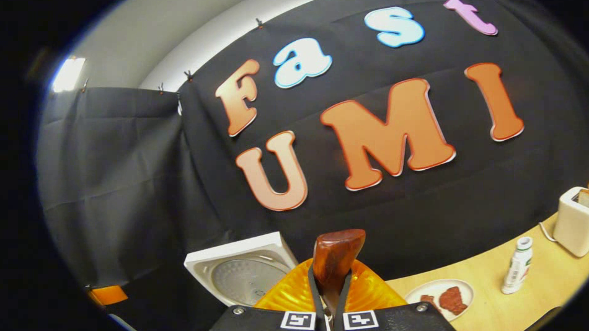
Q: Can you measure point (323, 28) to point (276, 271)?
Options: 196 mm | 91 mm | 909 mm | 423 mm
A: 909 mm
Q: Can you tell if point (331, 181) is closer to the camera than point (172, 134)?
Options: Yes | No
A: Yes
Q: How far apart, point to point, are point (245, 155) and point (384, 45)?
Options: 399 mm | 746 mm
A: 746 mm
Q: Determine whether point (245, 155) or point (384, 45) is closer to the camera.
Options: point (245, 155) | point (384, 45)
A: point (384, 45)
